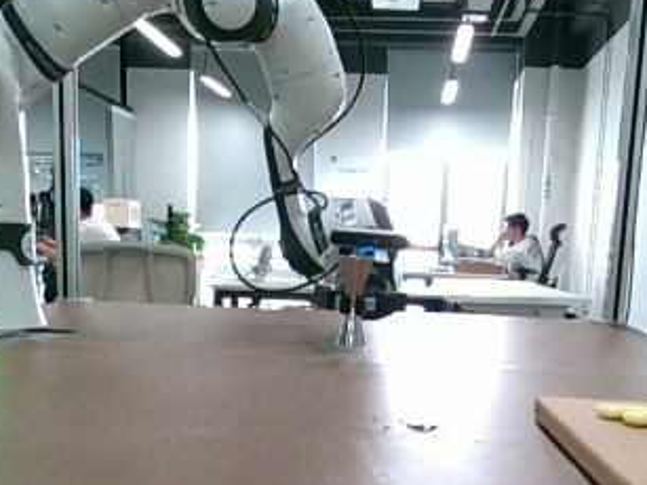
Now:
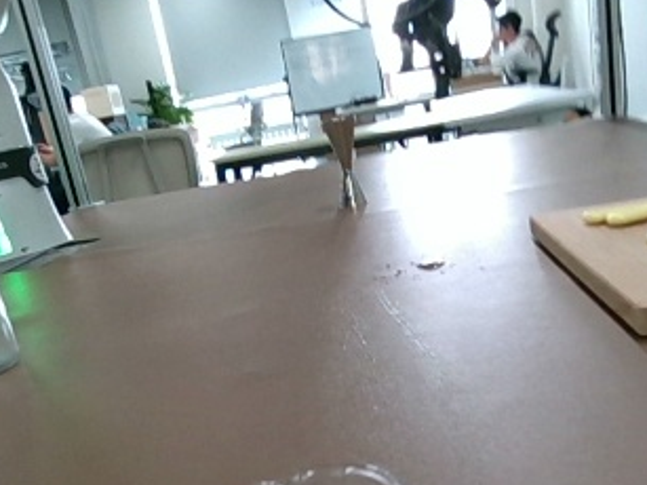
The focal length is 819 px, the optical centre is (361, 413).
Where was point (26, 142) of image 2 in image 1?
[25, 219]
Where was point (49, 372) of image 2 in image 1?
out of view
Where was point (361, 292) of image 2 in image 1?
[341, 440]
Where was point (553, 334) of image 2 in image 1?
out of view
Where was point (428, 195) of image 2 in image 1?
[423, 358]
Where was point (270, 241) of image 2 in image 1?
[253, 369]
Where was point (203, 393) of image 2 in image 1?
out of view
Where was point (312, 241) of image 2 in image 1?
[297, 378]
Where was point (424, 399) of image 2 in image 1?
out of view
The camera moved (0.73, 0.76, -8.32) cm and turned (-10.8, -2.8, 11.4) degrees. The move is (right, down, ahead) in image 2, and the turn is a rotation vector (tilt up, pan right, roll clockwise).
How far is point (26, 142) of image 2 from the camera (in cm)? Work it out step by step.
In image 1: (25, 219)
Lens distortion: small
Without the rotation = (25, 219) rotated by (10.8, 2.8, -11.4) degrees = (5, 124)
Shift in x = 5 - 26 = -21 px
Pixels from centre = 5 - 361 = -356 px
Depth = (focal length * move right - pixels from centre * move ahead) / shift = (819 * 0.73 - (-356) * (-8.32)) / (-21) = (597.87 - 2961.92) / (-21) = -2364.05 / (-21) = 112.6 cm
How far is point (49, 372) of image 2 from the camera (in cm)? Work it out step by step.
In image 1: out of view, so can't triangulate
Depth by eye: about 58.9 cm
